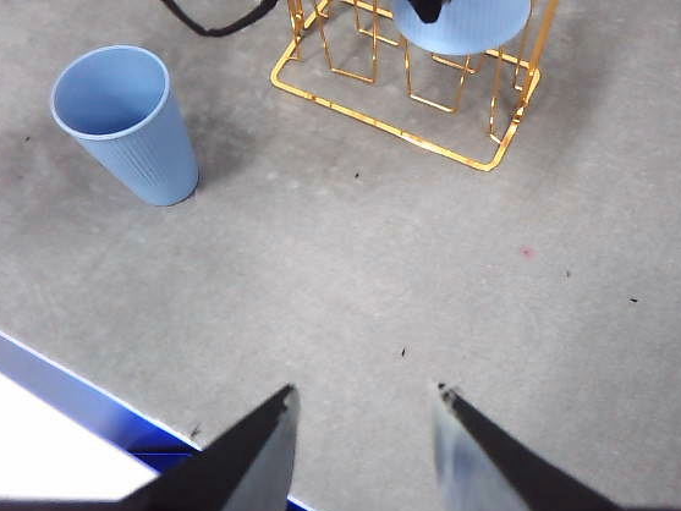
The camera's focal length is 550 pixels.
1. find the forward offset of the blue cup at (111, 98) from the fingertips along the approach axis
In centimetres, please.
33.6 cm
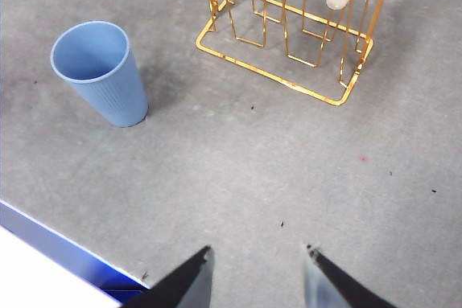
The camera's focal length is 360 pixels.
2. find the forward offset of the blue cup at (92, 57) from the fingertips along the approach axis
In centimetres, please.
33.8 cm
